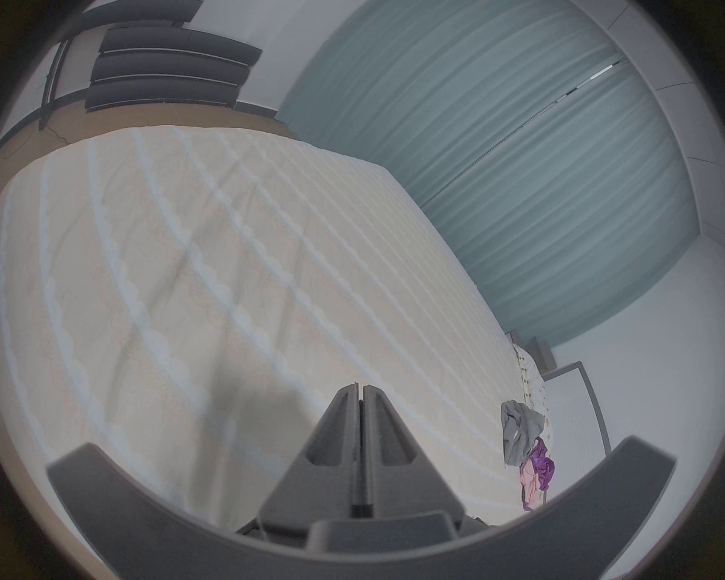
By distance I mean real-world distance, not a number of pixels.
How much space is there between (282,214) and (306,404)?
0.862 ft

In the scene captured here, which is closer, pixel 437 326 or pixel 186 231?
pixel 186 231

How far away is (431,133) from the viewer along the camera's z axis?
1.061 metres

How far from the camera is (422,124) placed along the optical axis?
41.43 inches

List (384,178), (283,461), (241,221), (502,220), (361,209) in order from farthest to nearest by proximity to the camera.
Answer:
(502,220) > (384,178) > (361,209) > (241,221) > (283,461)

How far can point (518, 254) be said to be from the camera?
117.4 centimetres

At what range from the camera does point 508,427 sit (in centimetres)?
44.8

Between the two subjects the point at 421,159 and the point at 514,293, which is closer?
the point at 421,159

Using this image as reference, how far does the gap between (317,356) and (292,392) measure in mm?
50

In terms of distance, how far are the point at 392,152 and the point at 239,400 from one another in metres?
1.571

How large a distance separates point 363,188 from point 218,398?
2.075 feet

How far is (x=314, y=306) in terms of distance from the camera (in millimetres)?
242

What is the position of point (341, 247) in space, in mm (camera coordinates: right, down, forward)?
(-36, -75, 341)

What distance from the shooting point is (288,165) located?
1.196ft

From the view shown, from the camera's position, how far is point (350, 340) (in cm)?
25.4

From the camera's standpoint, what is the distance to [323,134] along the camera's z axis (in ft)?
4.414

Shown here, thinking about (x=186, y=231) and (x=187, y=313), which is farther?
(x=186, y=231)

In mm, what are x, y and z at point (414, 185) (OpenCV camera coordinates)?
(382, -750, 1284)

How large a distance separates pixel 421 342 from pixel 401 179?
4.314ft

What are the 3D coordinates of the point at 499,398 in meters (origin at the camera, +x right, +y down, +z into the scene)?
(0.481, 0.376, 0.541)

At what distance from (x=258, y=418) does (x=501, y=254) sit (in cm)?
160.2

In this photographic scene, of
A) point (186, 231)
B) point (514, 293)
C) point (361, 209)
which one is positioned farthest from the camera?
point (514, 293)

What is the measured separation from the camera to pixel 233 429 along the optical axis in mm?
121
